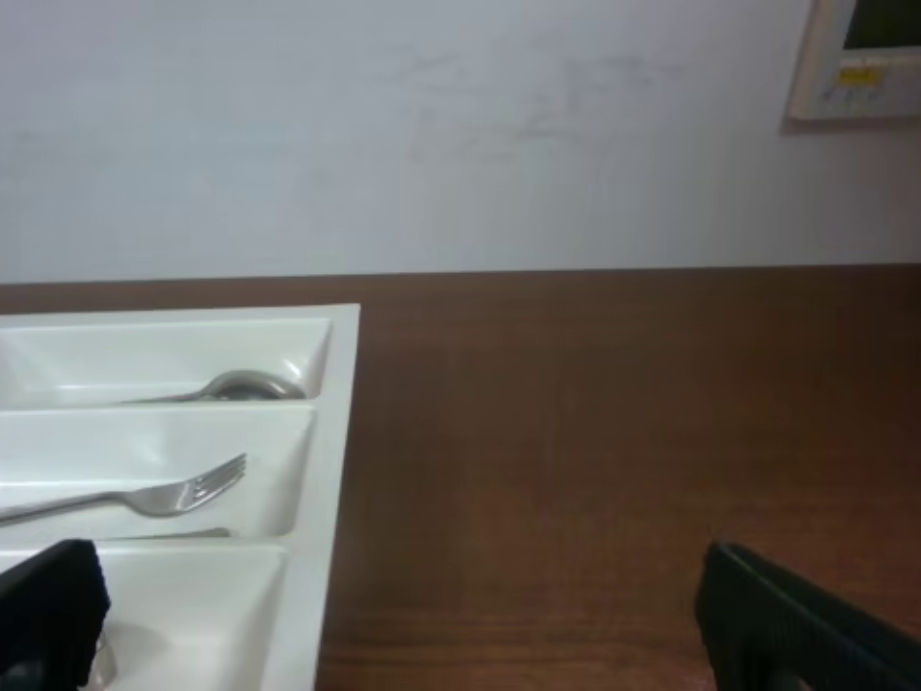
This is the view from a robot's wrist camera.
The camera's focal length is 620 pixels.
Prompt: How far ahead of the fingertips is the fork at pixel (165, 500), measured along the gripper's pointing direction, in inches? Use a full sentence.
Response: Only counting the approach direction, the fork at pixel (165, 500) is forward of the fingertip plane by 8.1 inches.

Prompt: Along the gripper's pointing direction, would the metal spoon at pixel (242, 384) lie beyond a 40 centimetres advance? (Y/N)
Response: N.

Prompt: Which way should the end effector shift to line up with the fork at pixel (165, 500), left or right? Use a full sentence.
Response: To reach the fork at pixel (165, 500), the hand has to go left.

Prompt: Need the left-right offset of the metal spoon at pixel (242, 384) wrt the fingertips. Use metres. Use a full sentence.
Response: Centering the tool tip on the metal spoon at pixel (242, 384) calls for a sideways translation of 0.106 metres to the left.

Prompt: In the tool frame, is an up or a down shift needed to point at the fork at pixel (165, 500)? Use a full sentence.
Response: In the gripper frame, the vertical direction toward the fork at pixel (165, 500) is down.

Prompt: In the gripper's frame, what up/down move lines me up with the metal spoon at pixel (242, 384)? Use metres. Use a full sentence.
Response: For the arm to point straight at the metal spoon at pixel (242, 384), its up/down shift in the gripper's frame is 0.134 metres down.

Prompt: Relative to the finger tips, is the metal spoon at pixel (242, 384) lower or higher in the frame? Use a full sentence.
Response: The metal spoon at pixel (242, 384) is higher in the frame.

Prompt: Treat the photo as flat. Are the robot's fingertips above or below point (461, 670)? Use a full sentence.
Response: In the photo, the robot's fingertips are above point (461, 670).

